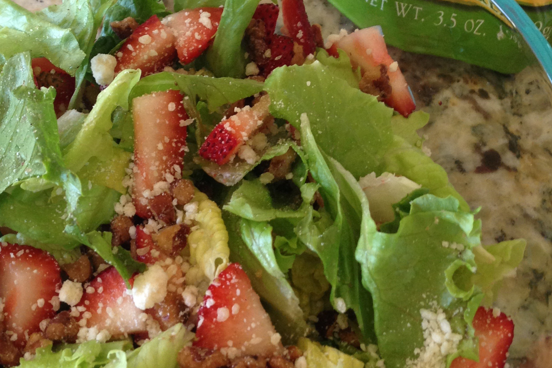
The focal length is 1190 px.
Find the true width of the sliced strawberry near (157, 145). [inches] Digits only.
0.6
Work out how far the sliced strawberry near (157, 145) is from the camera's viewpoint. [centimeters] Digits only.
33.6
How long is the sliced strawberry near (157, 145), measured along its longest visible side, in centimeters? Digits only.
3.7
